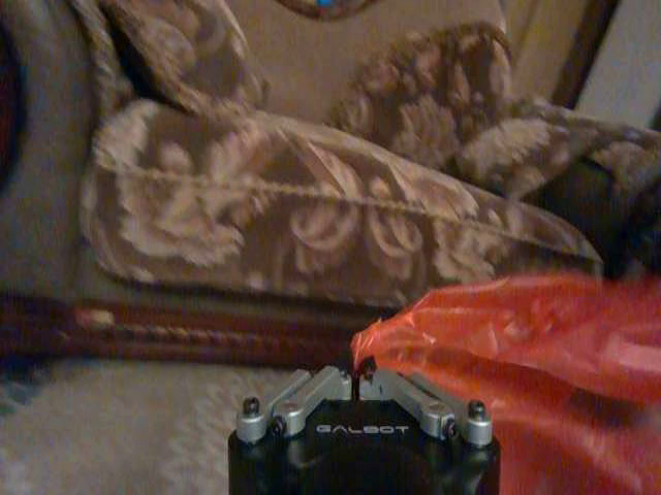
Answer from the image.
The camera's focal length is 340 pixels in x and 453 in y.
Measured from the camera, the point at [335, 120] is 1299 millimetres away.
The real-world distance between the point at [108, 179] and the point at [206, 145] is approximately 152 millimetres.
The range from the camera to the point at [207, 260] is 589 millimetres.
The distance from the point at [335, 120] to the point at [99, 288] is 911 millimetres.
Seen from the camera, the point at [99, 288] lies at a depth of 637 millimetres.
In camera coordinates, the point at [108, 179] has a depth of 521 millimetres.
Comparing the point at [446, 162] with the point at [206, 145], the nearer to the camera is the point at [206, 145].
